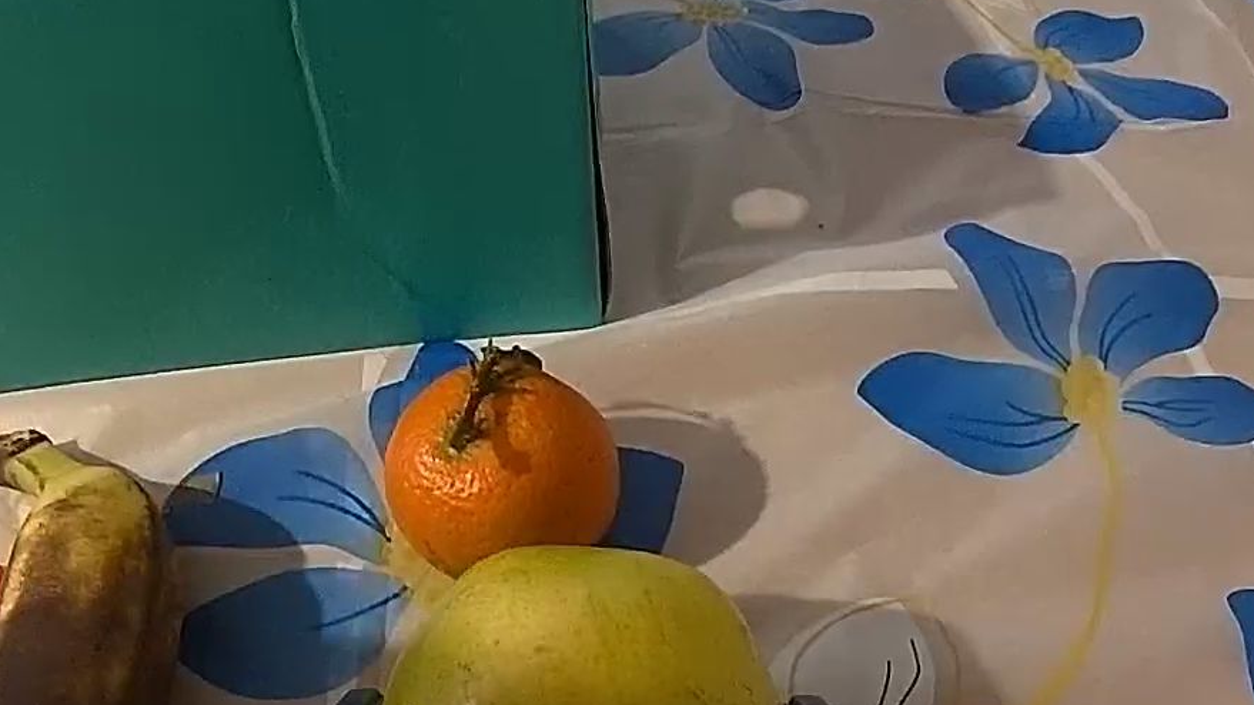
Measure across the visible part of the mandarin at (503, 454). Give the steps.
True size ≈ 4.1 cm
Edge pixels: (384, 482), (610, 431)
Size in pixels = √((610 - 384)² + (482 - 431)²) = 232 px
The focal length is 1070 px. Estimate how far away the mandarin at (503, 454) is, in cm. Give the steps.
Distance from the camera = focal length × true size / size in pixels = 1070 × 4.1 / 232 = 18.9 cm
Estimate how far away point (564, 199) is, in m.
0.215
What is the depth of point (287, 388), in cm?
23.5
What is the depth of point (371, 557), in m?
0.207
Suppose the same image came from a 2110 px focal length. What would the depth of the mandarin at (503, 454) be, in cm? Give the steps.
Distance from the camera = focal length × true size / size in pixels = 2110 × 4.1 / 232 = 37.3 cm
